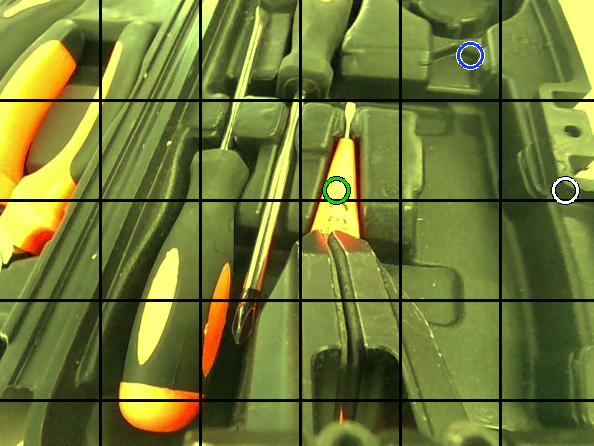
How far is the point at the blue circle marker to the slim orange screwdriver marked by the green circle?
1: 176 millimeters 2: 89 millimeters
2

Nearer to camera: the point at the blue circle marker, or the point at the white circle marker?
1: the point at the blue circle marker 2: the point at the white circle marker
2

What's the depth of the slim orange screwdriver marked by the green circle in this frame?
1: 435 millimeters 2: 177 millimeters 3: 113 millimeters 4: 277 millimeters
3

